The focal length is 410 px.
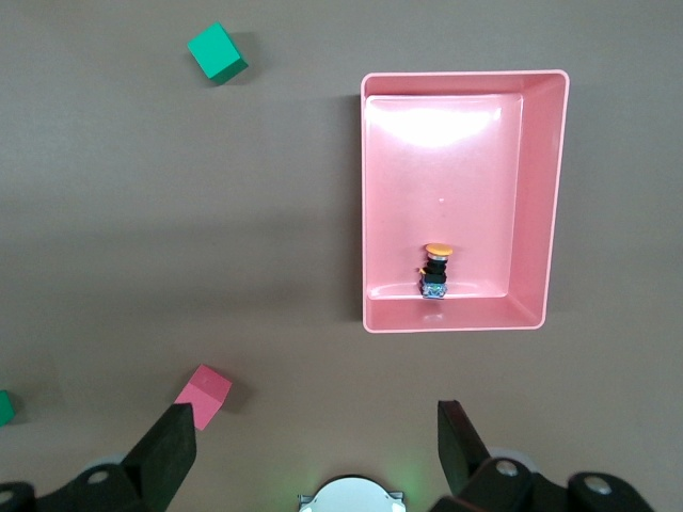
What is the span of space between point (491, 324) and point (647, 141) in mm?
348

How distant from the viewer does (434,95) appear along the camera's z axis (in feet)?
1.86

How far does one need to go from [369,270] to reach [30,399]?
608mm

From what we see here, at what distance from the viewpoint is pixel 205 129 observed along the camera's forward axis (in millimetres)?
580

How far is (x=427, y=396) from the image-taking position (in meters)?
0.69

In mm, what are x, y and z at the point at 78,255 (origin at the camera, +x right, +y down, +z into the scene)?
(-405, -3, 624)

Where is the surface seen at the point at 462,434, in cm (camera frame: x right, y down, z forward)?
(3.5, 5.2, 12.2)

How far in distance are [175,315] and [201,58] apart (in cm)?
37.7

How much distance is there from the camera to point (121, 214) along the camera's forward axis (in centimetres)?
60.9

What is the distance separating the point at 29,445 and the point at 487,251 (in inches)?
32.86

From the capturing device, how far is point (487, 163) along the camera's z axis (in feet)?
1.94

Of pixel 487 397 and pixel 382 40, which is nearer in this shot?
pixel 382 40

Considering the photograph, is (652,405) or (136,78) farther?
(652,405)

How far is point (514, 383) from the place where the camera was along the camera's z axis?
680mm

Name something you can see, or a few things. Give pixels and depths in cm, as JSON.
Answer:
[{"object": "button", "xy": [437, 270], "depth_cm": 60.0}, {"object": "red cube", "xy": [204, 396], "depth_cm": 61.6}, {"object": "bin", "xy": [459, 321], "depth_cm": 56.8}, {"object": "green cube", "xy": [216, 51], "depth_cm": 50.9}]

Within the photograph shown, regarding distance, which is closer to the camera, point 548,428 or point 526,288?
point 526,288

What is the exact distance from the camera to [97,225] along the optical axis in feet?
2.01

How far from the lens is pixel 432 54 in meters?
0.56
